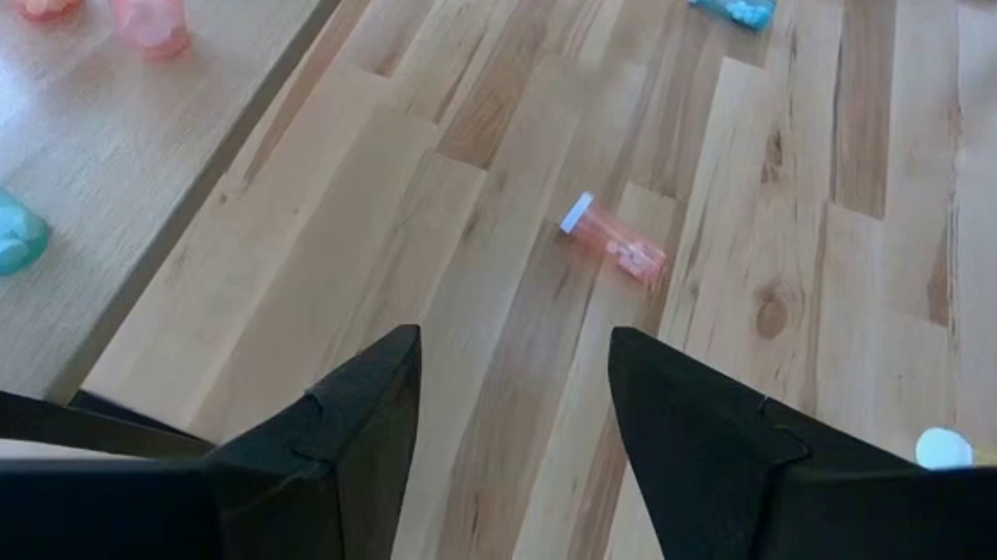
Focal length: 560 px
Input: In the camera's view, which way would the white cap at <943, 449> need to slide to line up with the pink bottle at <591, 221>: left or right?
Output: left
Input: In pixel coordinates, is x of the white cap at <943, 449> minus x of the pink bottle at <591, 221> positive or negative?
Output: positive
